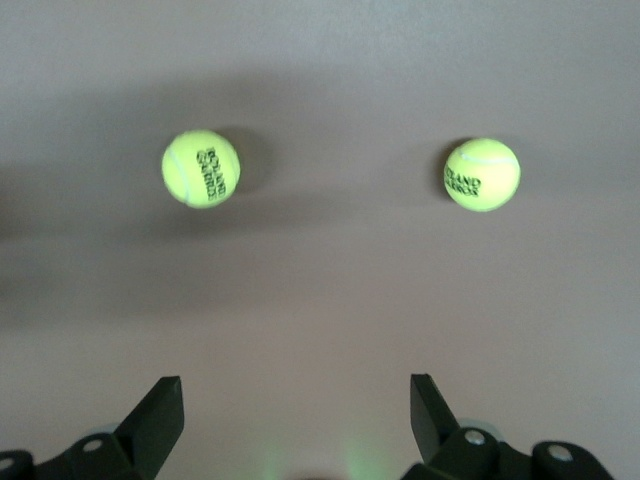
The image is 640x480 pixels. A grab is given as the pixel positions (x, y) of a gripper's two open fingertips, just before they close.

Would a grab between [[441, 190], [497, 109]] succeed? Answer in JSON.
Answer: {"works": false, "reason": "slips"}

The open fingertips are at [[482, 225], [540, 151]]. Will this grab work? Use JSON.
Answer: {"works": false, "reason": "slips"}

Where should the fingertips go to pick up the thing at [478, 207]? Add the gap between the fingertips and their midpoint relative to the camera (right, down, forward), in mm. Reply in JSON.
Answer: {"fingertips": [[448, 209], [510, 134]], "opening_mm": 87, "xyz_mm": [149, -66, 369]}

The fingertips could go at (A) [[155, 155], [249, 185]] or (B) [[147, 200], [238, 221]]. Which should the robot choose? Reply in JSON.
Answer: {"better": "A", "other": "misses"}

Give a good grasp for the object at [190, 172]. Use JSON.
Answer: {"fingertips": [[165, 132], [240, 198]]}

